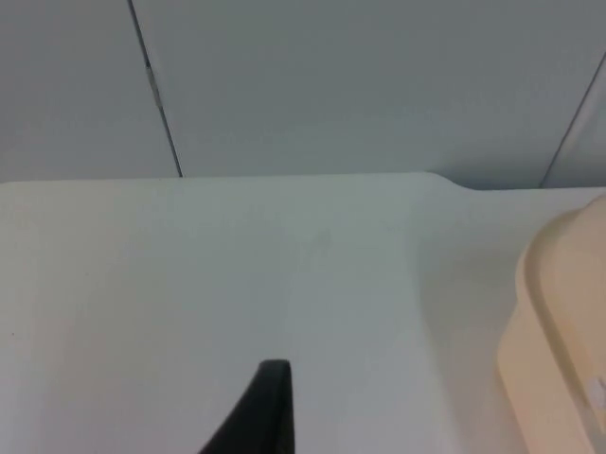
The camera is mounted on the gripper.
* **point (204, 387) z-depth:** 19.2 inches.
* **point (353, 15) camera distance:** 18.7 inches.
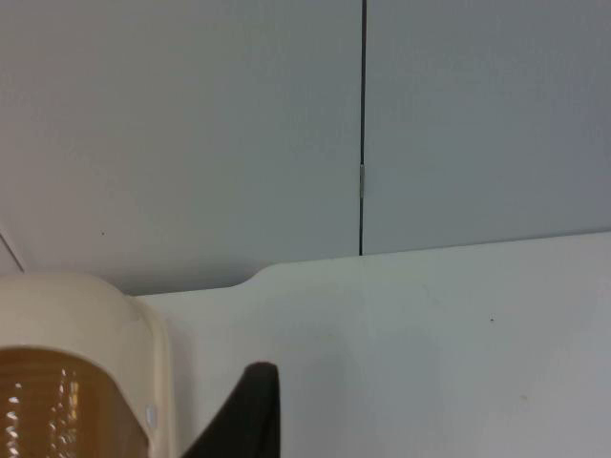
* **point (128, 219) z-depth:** 18.8 inches.
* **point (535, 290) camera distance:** 18.5 inches.
